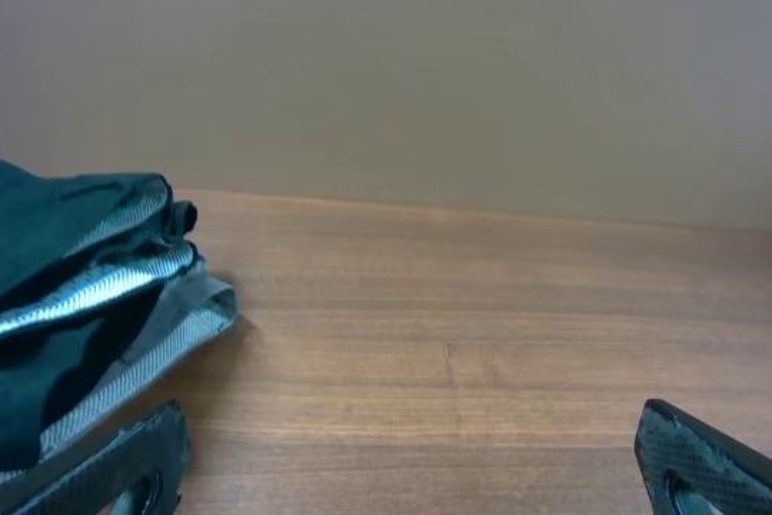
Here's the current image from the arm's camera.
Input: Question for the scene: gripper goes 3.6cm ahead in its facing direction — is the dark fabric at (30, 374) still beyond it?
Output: yes
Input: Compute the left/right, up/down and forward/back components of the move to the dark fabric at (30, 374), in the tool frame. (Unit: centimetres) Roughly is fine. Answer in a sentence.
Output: Go 15cm left, 4cm down and 7cm forward.
